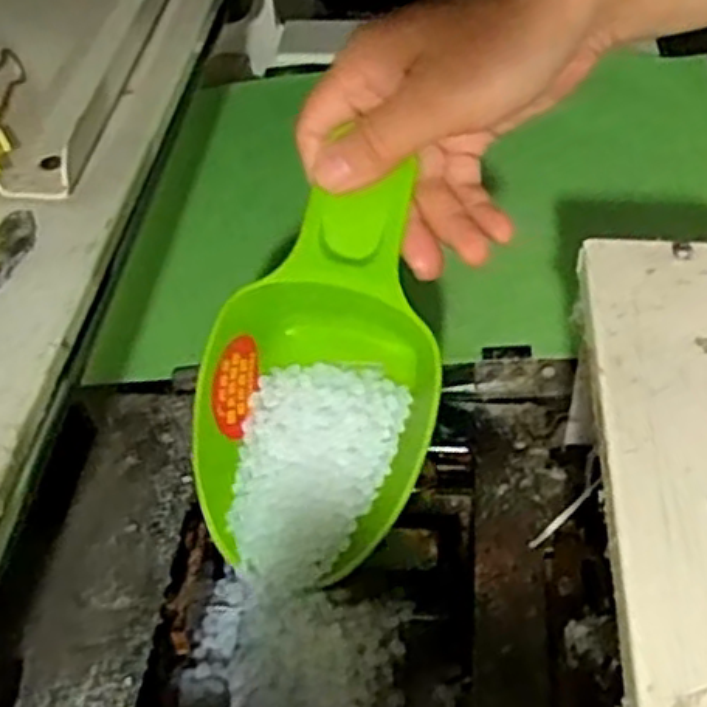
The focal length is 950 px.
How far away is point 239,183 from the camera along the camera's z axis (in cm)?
59.1

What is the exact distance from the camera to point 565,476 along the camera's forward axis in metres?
0.41

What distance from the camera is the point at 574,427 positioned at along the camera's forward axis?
440 mm

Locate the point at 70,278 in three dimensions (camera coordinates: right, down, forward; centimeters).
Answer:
(-11.2, -3.0, 38.0)

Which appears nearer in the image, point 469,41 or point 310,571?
point 469,41

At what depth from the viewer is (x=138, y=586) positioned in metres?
0.39

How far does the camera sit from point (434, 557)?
0.40m

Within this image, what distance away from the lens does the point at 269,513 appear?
383mm

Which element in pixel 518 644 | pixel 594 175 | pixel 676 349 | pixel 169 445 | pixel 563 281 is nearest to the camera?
pixel 676 349

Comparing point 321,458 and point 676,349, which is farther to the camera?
point 321,458

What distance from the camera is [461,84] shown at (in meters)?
0.33

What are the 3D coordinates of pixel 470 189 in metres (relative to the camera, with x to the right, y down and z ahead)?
(0.047, -0.065, 0.376)

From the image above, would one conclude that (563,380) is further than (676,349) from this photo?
Yes

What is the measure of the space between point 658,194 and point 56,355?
0.35 meters

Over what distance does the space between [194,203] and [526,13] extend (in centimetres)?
30.5

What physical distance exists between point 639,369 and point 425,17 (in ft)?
0.46

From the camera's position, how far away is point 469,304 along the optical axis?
1.579 ft

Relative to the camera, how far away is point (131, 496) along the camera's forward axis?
42.3 centimetres

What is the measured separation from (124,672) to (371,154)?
0.710 feet

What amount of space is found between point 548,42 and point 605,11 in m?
0.03

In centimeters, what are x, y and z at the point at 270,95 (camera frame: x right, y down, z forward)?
(-5.8, -18.3, 67.2)

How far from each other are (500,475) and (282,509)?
0.331 feet

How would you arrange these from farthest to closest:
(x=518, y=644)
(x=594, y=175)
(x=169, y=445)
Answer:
1. (x=594, y=175)
2. (x=169, y=445)
3. (x=518, y=644)
